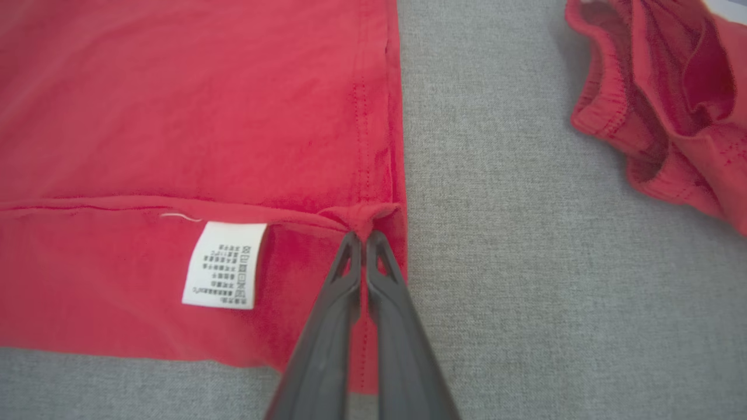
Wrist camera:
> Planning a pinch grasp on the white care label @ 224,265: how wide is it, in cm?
~2.6 cm
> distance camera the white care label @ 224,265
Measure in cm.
~10.3 cm
